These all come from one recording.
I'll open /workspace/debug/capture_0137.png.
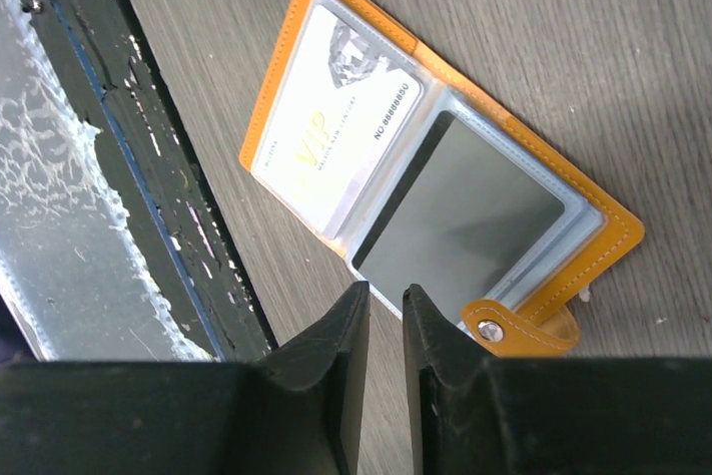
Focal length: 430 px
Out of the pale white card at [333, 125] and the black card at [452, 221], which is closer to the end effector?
The black card
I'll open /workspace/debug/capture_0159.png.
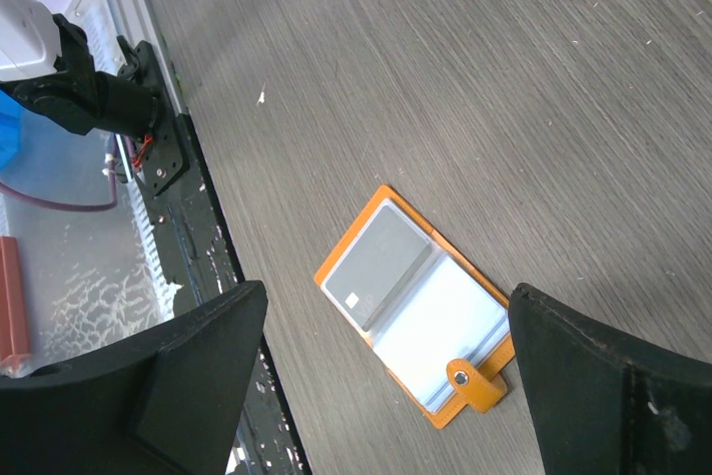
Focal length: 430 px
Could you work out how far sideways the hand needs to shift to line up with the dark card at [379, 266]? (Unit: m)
Left: 0.007 metres
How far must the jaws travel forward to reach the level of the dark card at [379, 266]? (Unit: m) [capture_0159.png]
0.115 metres
